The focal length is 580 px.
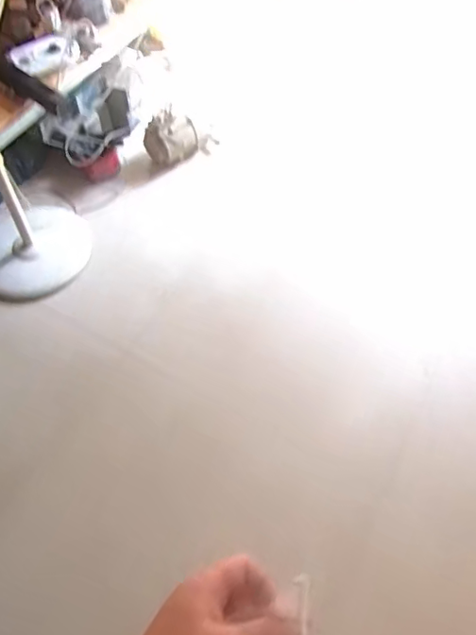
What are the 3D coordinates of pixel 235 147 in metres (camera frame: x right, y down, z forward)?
(-0.010, -0.640, 2.148)

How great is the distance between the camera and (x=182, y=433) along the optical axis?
1733 millimetres

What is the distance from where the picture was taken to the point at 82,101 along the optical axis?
1931 mm

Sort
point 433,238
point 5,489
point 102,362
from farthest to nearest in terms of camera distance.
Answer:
point 433,238
point 102,362
point 5,489

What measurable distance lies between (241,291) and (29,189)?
0.80 metres

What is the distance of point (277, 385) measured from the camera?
1.78 m

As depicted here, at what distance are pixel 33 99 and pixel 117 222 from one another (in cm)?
47.6

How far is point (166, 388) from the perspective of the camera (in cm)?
178.6

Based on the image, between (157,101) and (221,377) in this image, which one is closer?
(221,377)

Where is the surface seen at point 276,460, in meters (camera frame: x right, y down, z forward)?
(0.105, 0.400, 1.684)

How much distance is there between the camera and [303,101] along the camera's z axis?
2.61 metres

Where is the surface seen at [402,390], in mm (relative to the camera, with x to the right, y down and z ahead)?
(453, 199, 1664)

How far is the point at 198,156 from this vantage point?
2093 millimetres

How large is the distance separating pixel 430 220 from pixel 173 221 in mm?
943

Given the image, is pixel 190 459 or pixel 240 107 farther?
pixel 240 107

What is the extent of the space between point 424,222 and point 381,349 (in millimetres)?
645

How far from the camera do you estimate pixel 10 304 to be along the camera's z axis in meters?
1.81

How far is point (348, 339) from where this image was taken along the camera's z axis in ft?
5.89

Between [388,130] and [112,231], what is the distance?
50.57 inches

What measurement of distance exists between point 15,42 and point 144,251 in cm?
79.4

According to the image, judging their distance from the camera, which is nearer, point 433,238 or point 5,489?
point 5,489

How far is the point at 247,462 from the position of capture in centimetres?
169.0

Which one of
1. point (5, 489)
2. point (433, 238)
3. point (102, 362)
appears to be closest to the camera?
point (5, 489)
